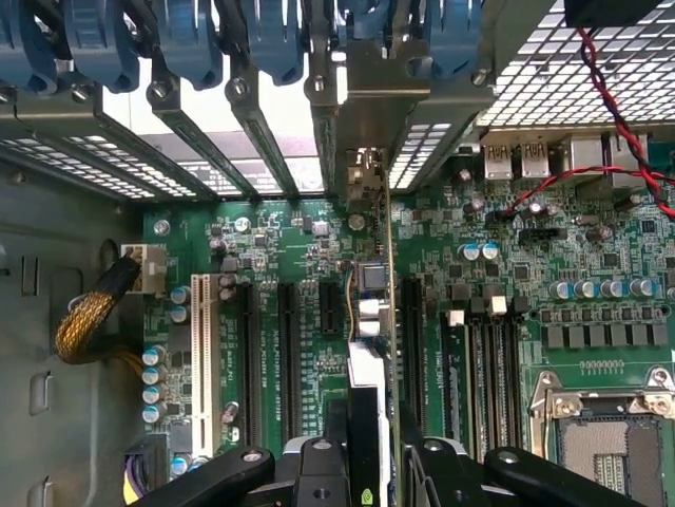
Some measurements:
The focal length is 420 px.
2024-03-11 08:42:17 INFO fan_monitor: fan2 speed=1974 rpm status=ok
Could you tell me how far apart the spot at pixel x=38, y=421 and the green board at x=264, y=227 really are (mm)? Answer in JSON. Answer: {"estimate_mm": 122}
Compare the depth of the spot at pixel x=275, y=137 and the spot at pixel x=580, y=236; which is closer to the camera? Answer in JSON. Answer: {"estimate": "spot at pixel x=275, y=137"}
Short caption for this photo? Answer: Robot gripper inside a computer case
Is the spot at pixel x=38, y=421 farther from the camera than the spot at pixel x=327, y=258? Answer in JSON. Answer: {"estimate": false}
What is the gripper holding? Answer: It appears to be gripping an upright expansion card.
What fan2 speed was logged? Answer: The logged fan2 speed was 1974 rpm.
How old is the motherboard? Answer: Can't tell from the photo
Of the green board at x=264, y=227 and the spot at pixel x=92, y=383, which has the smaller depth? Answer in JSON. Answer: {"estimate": "spot at pixel x=92, y=383"}
